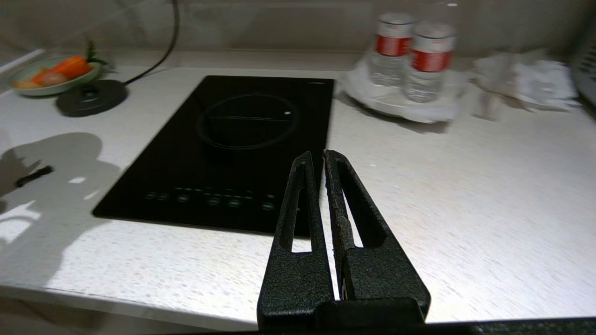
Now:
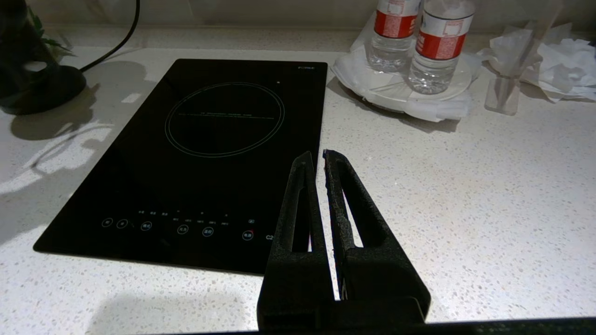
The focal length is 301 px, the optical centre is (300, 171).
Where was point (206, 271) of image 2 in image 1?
[233, 232]
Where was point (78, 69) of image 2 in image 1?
[122, 82]
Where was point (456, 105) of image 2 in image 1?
[444, 109]
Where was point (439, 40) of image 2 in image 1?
[428, 55]
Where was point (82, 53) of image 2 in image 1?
[124, 70]
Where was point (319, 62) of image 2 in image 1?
[328, 78]
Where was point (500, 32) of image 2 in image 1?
[485, 55]
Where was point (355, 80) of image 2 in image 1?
[359, 90]
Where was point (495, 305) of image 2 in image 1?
[475, 261]
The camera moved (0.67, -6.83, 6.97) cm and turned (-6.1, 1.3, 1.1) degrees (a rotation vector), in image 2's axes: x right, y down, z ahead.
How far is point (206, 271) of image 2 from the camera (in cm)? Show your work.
Match in image 1: (233, 232)
Lens distortion: small
With the camera's turn undone = (233, 232) rotated by (6.1, -1.3, -1.1) degrees = (228, 201)
Shift in y = 201 - 271 = -70 px
Pixels from centre = 201 - 171 = 30 px
Depth = (focal length * move down - pixels from centre * move ahead) / shift = (301 * (-6.83) - 30 * 6.97) / (-70) = (-2055.83 - 209.1) / (-70) = -2264.93 / (-70) = 32.4 cm
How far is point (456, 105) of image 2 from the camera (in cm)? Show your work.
Match in image 1: (444, 109)
Lens distortion: small
With the camera's turn undone = (444, 109) rotated by (6.1, -1.3, -1.1) degrees = (438, 73)
Shift in y = 73 - 105 = -32 px
Pixels from centre = 73 - 171 = -98 px
Depth = (focal length * move down - pixels from centre * move ahead) / shift = (301 * (-6.83) - (-98) * 6.97) / (-32) = (-2055.83 - (-683.06)) / (-32) = -1372.77 / (-32) = 42.9 cm
